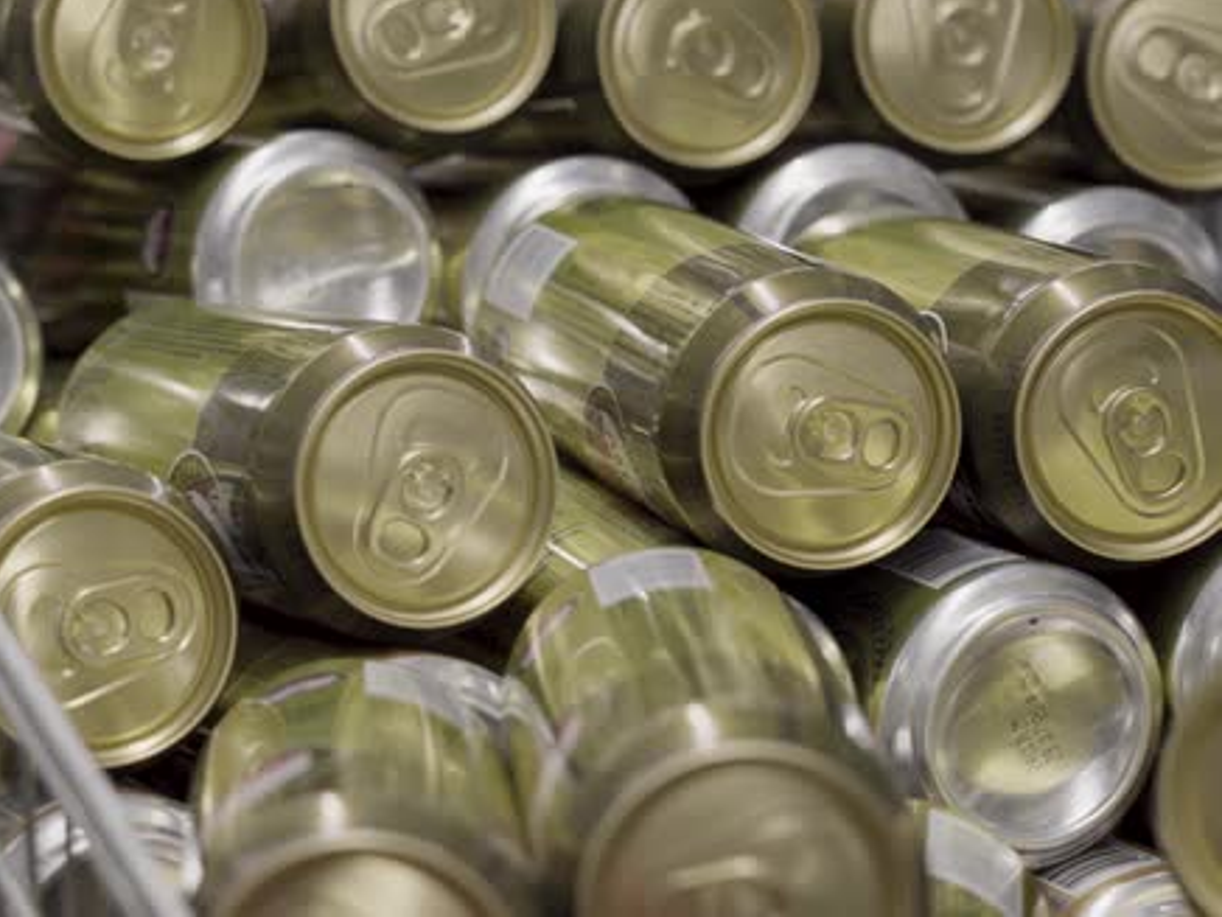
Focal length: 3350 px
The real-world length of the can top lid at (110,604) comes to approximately 6 centimetres.
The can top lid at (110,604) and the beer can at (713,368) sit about 13 centimetres from each other.
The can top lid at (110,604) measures 4 centimetres across.
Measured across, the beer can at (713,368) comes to 6 centimetres.
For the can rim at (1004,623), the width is 6 centimetres.
